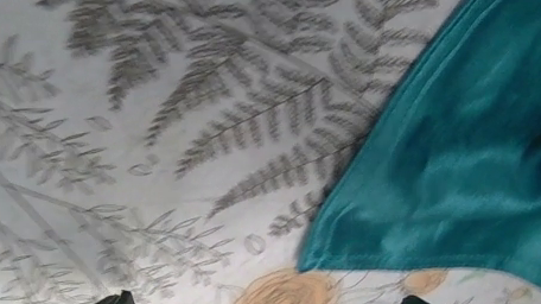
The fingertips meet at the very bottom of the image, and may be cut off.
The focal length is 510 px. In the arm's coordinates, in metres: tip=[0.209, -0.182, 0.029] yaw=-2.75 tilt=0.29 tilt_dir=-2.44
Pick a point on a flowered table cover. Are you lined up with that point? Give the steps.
Flowered table cover: at (1, 115)
Going straight down, the gripper lands at: (247, 246)
Error right in the image ≈ -0.054 m
Error up in the image ≈ 0.057 m
Image right, in the arm's axes = (cos(yaw), sin(yaw)) = (cos(-2.75), sin(-2.75)) = (-0.924, -0.382)
Image up, in the arm's axes = (-sin(yaw), cos(yaw)) = (0.382, -0.924)
Move = error right × image right + error up × image up = -0.054 × (-0.924, -0.382) + 0.057 × (0.382, -0.924) = (0.072, -0.032) m
Target = tip + move = (0.209, -0.182) + (0.072, -0.032) = (0.281, -0.214) m
Length of the move = √(0.072² + (-0.032)²) = 0.079 m
Lined up (within 0.02 m)? 0.079 ≥ 0.02, so no
